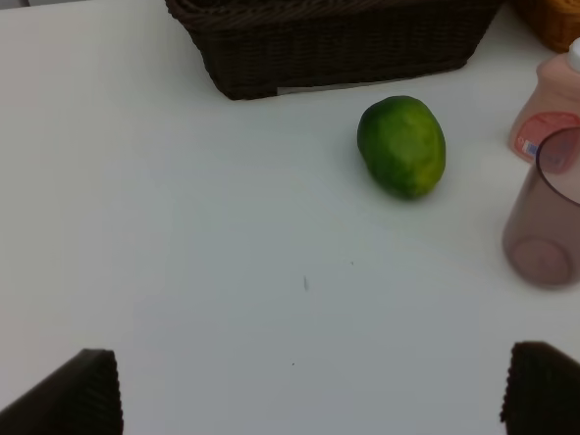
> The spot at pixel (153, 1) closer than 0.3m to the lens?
No
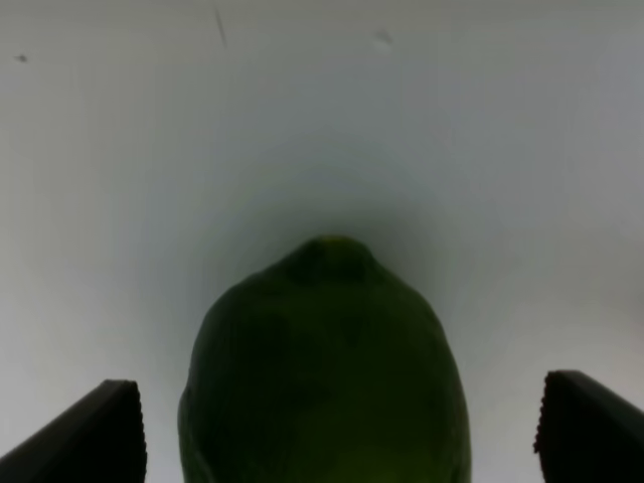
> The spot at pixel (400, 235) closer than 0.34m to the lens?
Yes
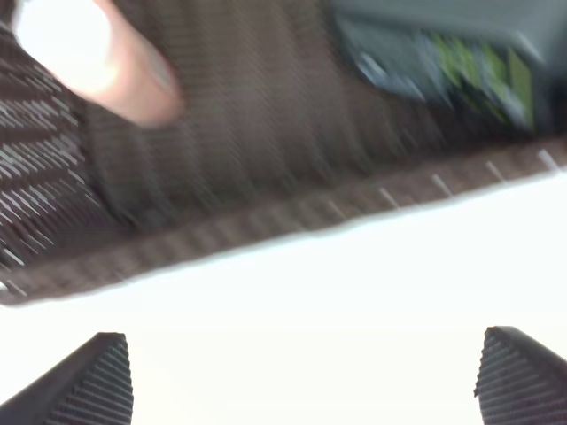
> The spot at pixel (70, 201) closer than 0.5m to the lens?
Yes
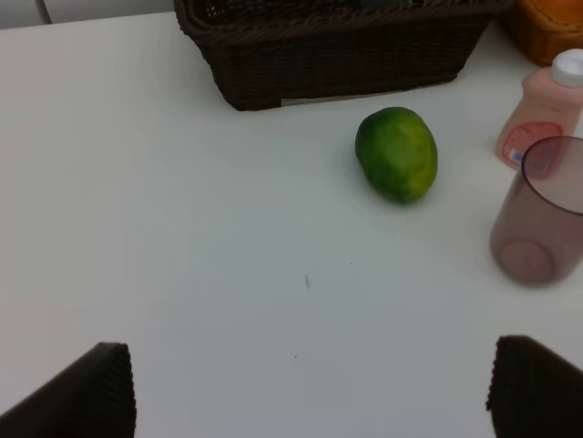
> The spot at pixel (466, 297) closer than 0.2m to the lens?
No
